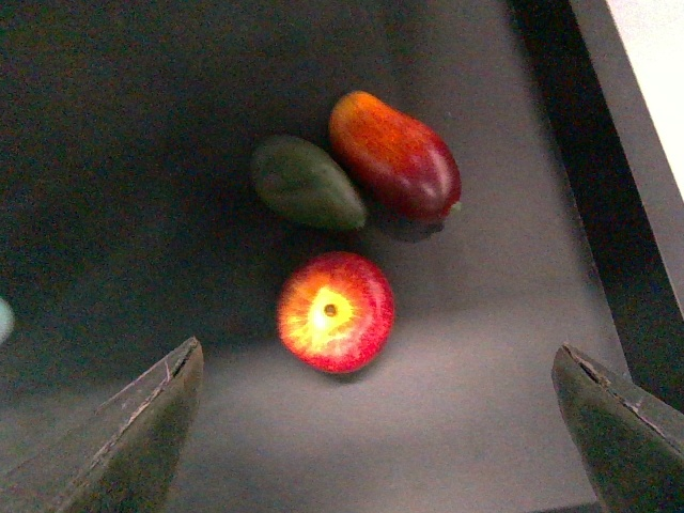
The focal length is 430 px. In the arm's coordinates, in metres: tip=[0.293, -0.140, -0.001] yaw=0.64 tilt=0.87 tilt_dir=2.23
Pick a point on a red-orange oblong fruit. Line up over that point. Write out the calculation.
Red-orange oblong fruit: at (395, 153)
Going straight down, the gripper lands at: (356, 397)
Gap right in the picture ≈ 0.025 m
Gap up in the picture ≈ 0.161 m
Picture right, in the arm's axes = (cos(yaw), sin(yaw)) = (cos(0.64), sin(0.64)) = (0.802, 0.597)
Picture up, in the arm's axes = (-sin(yaw), cos(yaw)) = (-0.597, 0.802)
Move = gap right × picture right + gap up × picture up = 0.025 × (0.802, 0.597) + 0.161 × (-0.597, 0.802) = (-0.076, 0.144) m
Goal = tip + move = (0.293, -0.140) + (-0.076, 0.144) = (0.217, 0.004) m
Distance to move = √((-0.076)² + 0.144²) = 0.163 m
Lined up already (within 0.02 m)? 0.163 ≥ 0.02, so no
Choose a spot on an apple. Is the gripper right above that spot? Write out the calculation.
Apple: at (333, 310)
Going straight down, the gripper lands at: (356, 397)
Gap right in the picture ≈ -0.015 m
Gap up in the picture ≈ 0.046 m
Picture right, in the arm's axes = (cos(yaw), sin(yaw)) = (cos(0.64), sin(0.64)) = (0.802, 0.597)
Picture up, in the arm's axes = (-sin(yaw), cos(yaw)) = (-0.597, 0.802)
Move = gap right × picture right + gap up × picture up = -0.015 × (0.802, 0.597) + 0.046 × (-0.597, 0.802) = (-0.039, 0.028) m
Goal = tip + move = (0.293, -0.140) + (-0.039, 0.028) = (0.254, -0.112) m
Distance to move = √((-0.039)² + 0.028²) = 0.048 m
Lined up (within 0.02 m)? 0.048 ≥ 0.02, so no
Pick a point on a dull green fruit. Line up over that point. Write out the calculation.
Dull green fruit: at (308, 185)
Going straight down, the gripper lands at: (356, 397)
Gap right in the picture ≈ -0.036 m
Gap up in the picture ≈ 0.140 m
Picture right, in the arm's axes = (cos(yaw), sin(yaw)) = (cos(0.64), sin(0.64)) = (0.802, 0.597)
Picture up, in the arm's axes = (-sin(yaw), cos(yaw)) = (-0.597, 0.802)
Move = gap right × picture right + gap up × picture up = -0.036 × (0.802, 0.597) + 0.140 × (-0.597, 0.802) = (-0.112, 0.091) m
Goal = tip + move = (0.293, -0.140) + (-0.112, 0.091) = (0.181, -0.049) m
Distance to move = √((-0.112)² + 0.091²) = 0.144 m
Lined up already (within 0.02 m)? 0.144 ≥ 0.02, so no
